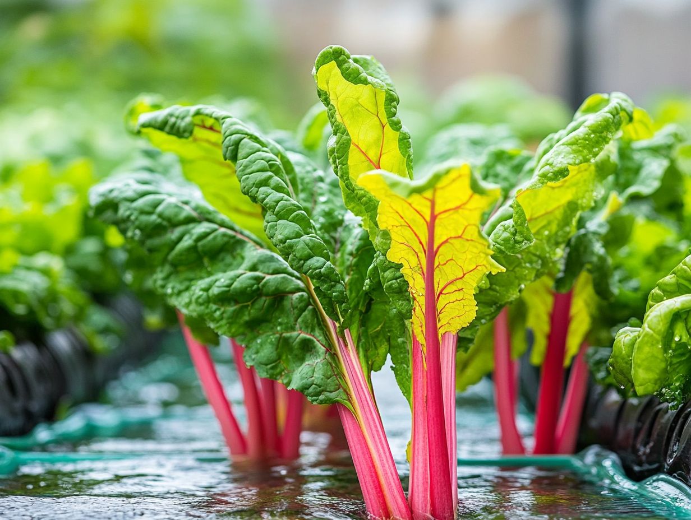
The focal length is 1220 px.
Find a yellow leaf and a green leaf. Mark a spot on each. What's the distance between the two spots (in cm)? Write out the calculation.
Yellow leaf: pixel (436, 241), depth ~ 72.2 cm
Green leaf: pixel (366, 147), depth ~ 75.9 cm
Gap in the image plane ~ 7.2 cm
Depth gap = 75.9 - 72.2 = 3.7 cm
Straight-line distance = sqrt(gap in the image plane**2 + depth gap**2) = sqrt(7.2**2 + 3.7**2) = 8.1 cm
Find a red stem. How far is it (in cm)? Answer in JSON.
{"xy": [372, 428], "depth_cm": 77.1}
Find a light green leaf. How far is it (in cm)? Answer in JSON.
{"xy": [258, 190], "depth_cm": 76.2}
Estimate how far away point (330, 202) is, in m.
0.862
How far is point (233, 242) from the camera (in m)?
0.844
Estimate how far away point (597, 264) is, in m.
0.871
